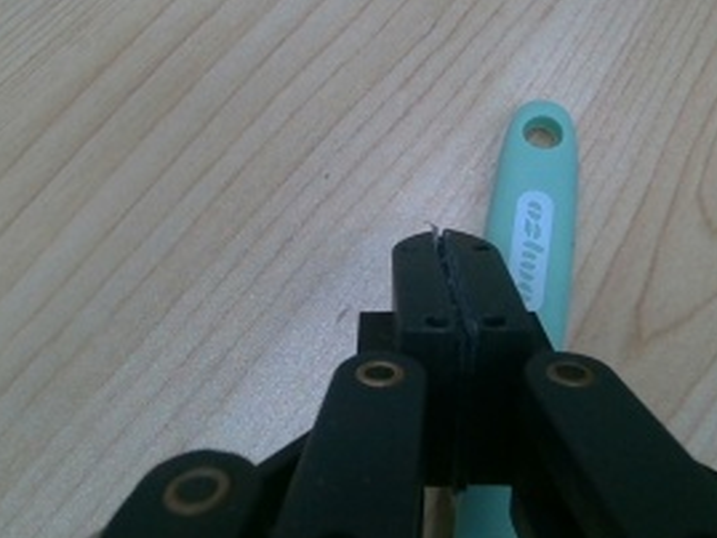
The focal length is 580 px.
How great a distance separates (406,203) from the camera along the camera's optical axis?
0.118 metres

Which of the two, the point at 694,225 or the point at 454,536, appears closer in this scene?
the point at 454,536

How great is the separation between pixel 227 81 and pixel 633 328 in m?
0.100

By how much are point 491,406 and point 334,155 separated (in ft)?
0.217

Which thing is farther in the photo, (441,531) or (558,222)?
(558,222)

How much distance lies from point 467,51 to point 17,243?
0.347ft

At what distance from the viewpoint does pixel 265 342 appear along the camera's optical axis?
11.3cm

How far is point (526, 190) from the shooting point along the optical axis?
11.0 cm

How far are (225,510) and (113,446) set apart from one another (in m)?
0.065

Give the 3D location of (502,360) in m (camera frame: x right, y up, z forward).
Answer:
(0.019, -0.012, 0.076)

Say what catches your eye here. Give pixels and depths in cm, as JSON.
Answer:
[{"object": "teal utensil handle", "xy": [537, 209], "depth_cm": 10.8}]

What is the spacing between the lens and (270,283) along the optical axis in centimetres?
11.6

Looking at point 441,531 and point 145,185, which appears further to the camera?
point 145,185

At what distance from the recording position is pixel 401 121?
12.3cm

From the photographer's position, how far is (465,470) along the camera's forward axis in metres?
0.081

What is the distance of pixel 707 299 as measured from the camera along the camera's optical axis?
0.107 metres

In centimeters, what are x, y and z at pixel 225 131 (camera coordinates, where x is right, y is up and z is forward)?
(-2.9, 3.0, 12.6)

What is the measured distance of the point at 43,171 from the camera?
12.8cm
